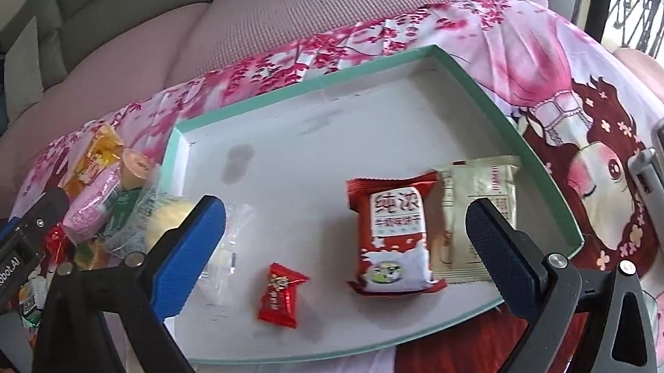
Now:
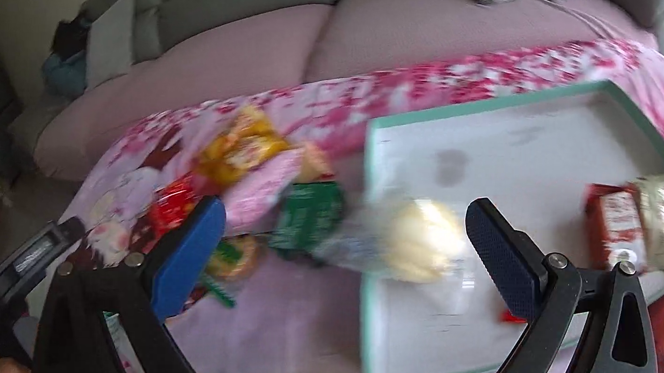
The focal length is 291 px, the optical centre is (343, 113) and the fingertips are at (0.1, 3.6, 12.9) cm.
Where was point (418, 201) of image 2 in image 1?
[173, 201]
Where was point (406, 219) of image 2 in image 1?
[154, 220]
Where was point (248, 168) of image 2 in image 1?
[89, 182]
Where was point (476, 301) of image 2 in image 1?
[239, 295]
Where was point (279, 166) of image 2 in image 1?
[105, 178]
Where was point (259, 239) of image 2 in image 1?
[102, 241]
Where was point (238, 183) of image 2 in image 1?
[78, 197]
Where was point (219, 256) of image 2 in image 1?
[79, 257]
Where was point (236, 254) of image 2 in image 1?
[91, 254]
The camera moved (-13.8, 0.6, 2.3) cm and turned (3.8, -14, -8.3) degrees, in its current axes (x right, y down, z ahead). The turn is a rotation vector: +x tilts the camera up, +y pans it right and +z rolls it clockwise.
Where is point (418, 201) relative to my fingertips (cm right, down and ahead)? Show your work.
Match in image 1: (173, 201)
Lens distortion: too large to triangulate
Estimated depth: about 17.1 cm
Right of the camera: about 4.7 cm
Down from the camera: about 5.5 cm
From the fingertips = (right, down, depth) - fingertips = (4.7, 5.5, 17.1) - (0.1, 3.6, 12.9) = (4.6, 1.9, 4.2) cm
Would the fingertips close on that exact spot? no
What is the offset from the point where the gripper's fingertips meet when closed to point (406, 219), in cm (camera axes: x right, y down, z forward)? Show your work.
Match in image 1: (154, 220)
Lens distortion: too large to triangulate
Estimated depth: about 16.2 cm
Right of the camera: about 3.7 cm
Down from the camera: about 6.3 cm
From the fingertips = (right, down, depth) - fingertips = (3.7, 6.3, 16.2) - (0.1, 3.6, 12.9) = (3.6, 2.7, 3.3) cm
Would the fingertips close on that exact spot? no
